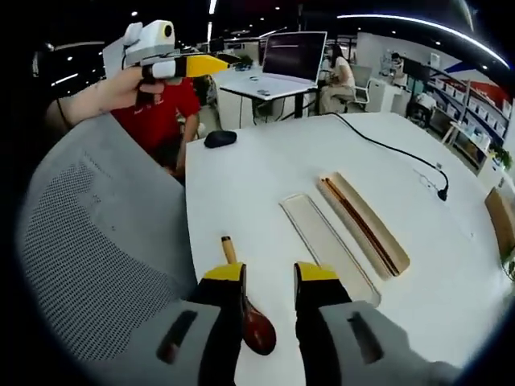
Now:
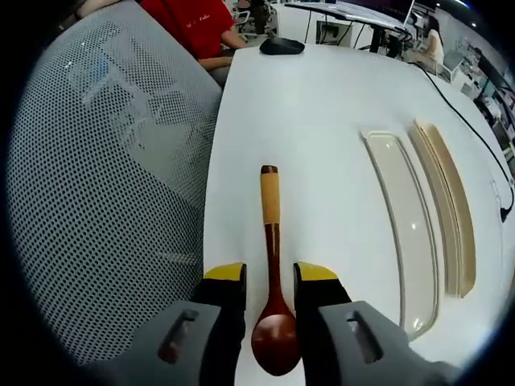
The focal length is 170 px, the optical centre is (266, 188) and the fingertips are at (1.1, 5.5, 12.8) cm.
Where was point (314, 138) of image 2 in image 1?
[248, 213]
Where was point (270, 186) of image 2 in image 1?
[227, 248]
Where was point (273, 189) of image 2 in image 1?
[229, 249]
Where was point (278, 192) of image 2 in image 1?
[232, 250]
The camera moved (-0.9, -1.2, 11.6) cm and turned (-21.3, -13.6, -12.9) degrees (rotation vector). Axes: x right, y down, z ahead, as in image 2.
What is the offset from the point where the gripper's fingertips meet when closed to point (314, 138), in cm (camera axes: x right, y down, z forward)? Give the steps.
In image 1: (248, 213)
Lens distortion: too large to triangulate
Depth ≈ 17.2 cm
Right of the camera ≈ 5.1 cm
Down from the camera ≈ -5.4 cm
From the fingertips = (right, down, depth) − fingertips = (5.1, -5.4, 17.2) − (1.1, 5.5, 12.8) = (4.0, -10.9, 4.4) cm
Would the fingertips close on that exact spot? no
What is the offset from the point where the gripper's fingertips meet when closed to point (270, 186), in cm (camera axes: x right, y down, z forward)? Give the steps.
In image 1: (227, 248)
Lens distortion: small
With the camera's turn undone = (227, 248) rotated by (21.3, 13.6, 12.9) degrees = (264, 177)
Disparity in y = 177 − 186 = -9 px, too small to triangulate
Depth ≈ 14.1 cm
Right of the camera = (x − centre x) × depth / focal length = (270 − 266) × 14.1 / 170 = 0.3 cm
Down from the camera = (y − centre y) × depth / focal length = (186 − 188) × 14.1 / 170 = -0.2 cm
From the fingertips = (right, down, depth) − fingertips = (0.3, -0.2, 14.1) − (1.1, 5.5, 12.8) = (-0.8, -5.7, 1.3) cm
Would the fingertips close on that exact spot? no
